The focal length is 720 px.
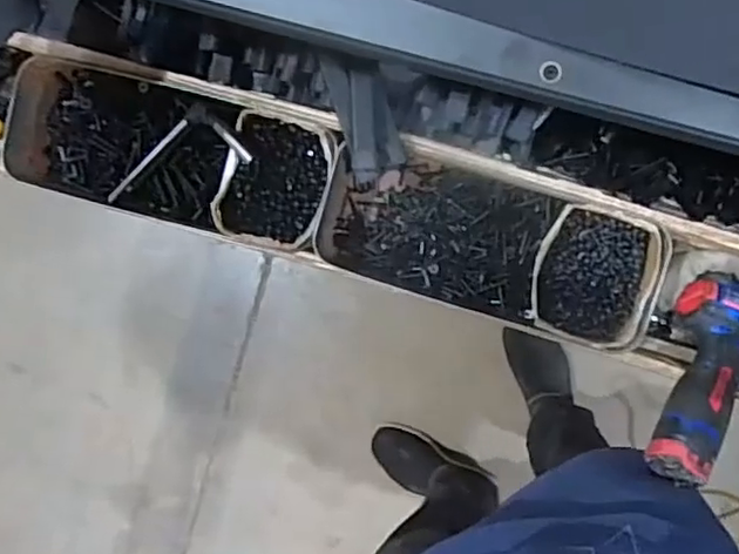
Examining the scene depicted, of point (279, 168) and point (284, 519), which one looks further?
point (284, 519)

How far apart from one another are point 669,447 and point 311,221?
38.0 centimetres

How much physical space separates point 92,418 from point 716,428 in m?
1.25

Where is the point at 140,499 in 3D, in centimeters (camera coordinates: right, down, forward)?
(-42.8, 41.7, 144.6)

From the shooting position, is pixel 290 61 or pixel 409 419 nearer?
pixel 290 61

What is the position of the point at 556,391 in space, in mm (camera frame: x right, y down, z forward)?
(320, 192, 1213)

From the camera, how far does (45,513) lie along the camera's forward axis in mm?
1555

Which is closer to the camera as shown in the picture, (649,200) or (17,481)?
(649,200)

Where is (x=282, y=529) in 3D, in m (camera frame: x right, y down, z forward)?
(-0.154, 0.458, 1.372)

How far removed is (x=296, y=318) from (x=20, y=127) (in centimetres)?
68.7

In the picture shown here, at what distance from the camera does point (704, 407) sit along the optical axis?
0.62 meters

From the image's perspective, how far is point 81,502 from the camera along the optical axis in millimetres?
1540

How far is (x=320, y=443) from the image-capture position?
1.36 m

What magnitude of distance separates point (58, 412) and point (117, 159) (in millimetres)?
984

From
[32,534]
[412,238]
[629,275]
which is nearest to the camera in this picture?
[629,275]

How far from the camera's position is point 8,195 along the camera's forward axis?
139.0 centimetres

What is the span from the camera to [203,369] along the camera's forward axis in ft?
4.68

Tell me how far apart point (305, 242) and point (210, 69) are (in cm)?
20.4

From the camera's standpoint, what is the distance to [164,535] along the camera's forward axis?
1.45 metres

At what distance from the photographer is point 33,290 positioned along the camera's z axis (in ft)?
4.77

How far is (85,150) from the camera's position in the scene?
28.60 inches

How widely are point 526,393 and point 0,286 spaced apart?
1.01 m

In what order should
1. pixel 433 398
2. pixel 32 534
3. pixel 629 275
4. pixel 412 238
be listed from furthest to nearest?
1. pixel 32 534
2. pixel 433 398
3. pixel 412 238
4. pixel 629 275
